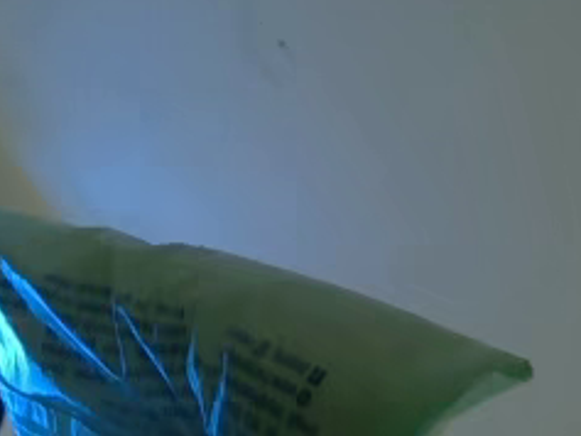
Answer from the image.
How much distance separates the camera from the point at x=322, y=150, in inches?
9.0
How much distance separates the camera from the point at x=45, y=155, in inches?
9.5
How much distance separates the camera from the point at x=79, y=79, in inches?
9.0
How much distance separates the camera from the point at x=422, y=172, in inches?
8.9
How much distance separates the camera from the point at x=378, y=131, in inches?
8.8
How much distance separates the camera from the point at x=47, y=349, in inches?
4.4
